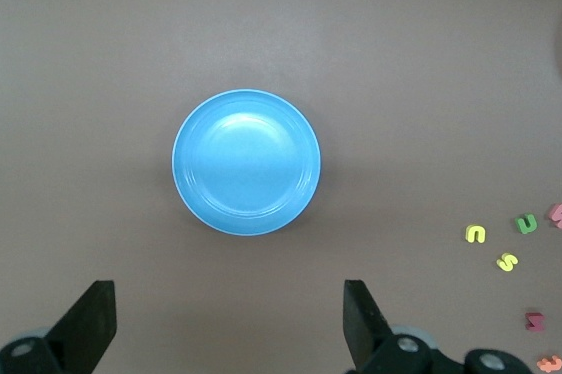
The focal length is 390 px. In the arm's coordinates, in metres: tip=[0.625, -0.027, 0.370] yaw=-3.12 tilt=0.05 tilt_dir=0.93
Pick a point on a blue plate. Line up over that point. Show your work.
Blue plate: at (245, 161)
Spot straight below the gripper: (256, 153)
Gap right in the image ≈ -0.014 m
Gap up in the image ≈ -0.011 m
Image right, in the arm's axes = (cos(yaw), sin(yaw)) = (cos(-3.12), sin(-3.12)) = (-1.000, -0.022)
Image up, in the arm's axes = (-sin(yaw), cos(yaw)) = (0.022, -1.000)
Move = gap right * image right + gap up * image up = -0.014 * (-1.000, -0.022) + (-0.011) * (0.022, -1.000) = (0.014, 0.011) m
Target = tip + move = (0.625, -0.027) + (0.014, 0.011) = (0.639, -0.016) m
Distance to move = sqrt(0.014^2 + 0.011^2) = 0.018 m
Already lined up (within 0.02 m)? 0.018 < 0.02, so yes
